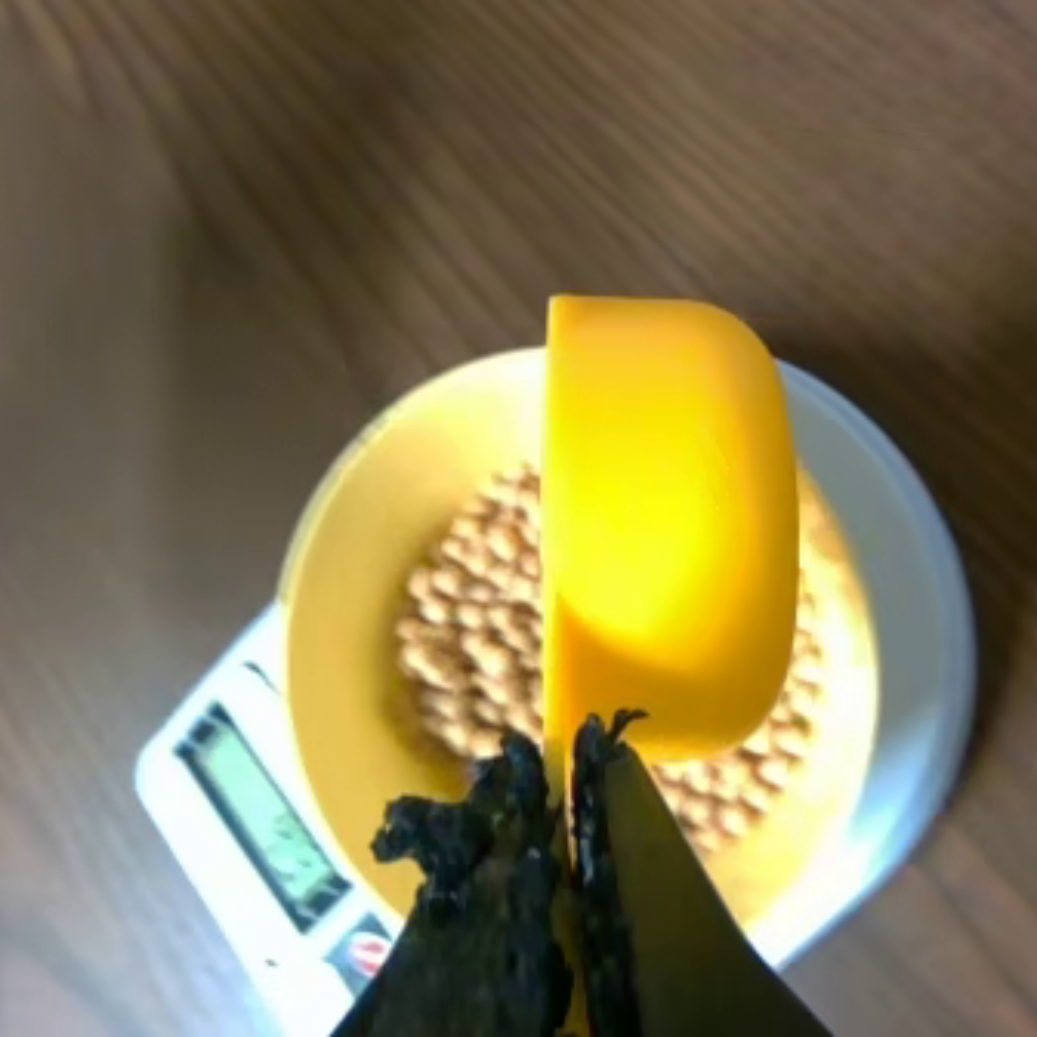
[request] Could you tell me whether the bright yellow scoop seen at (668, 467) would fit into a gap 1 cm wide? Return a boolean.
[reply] false
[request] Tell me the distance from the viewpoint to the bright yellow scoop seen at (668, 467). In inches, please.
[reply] 4.4
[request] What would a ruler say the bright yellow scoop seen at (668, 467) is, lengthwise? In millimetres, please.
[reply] 56
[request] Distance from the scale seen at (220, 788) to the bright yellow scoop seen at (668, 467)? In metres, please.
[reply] 0.221
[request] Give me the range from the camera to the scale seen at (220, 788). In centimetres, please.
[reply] 28.5
